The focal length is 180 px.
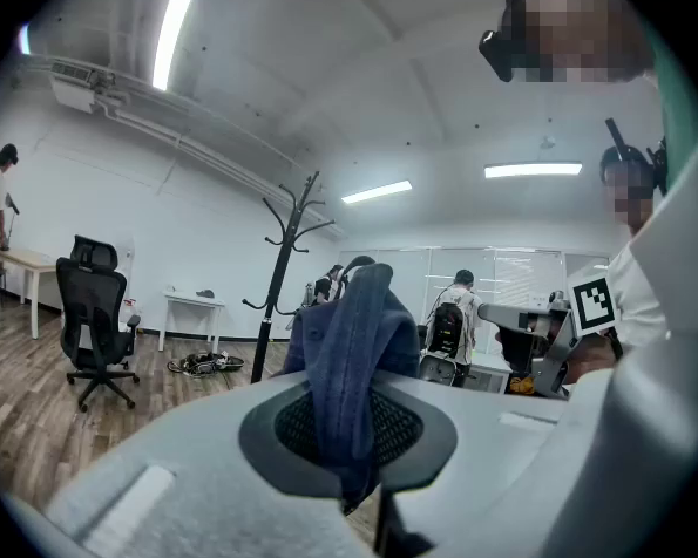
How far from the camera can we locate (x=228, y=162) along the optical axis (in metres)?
2.012

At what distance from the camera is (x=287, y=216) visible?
3.502 metres

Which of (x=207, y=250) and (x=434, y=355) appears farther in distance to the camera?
(x=207, y=250)

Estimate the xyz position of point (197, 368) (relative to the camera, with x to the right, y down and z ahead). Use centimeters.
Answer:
(-167.8, 100.7, 146.3)

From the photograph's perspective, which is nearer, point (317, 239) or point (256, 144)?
point (256, 144)

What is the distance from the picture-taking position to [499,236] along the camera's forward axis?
246.8 centimetres

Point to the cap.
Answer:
[356,325]

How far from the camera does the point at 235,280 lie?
2.796 metres

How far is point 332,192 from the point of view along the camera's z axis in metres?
3.714

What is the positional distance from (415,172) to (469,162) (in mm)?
1000

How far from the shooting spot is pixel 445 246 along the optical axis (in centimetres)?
299.3

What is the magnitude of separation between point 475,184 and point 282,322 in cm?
472.6

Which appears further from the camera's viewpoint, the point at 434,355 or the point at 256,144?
the point at 256,144

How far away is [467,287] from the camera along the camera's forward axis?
1.558m

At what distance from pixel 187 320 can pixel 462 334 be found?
3.684 metres

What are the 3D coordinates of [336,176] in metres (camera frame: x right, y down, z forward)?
(-0.279, -2.333, 3.679)

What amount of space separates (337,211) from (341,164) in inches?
47.17

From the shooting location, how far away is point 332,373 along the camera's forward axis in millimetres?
85
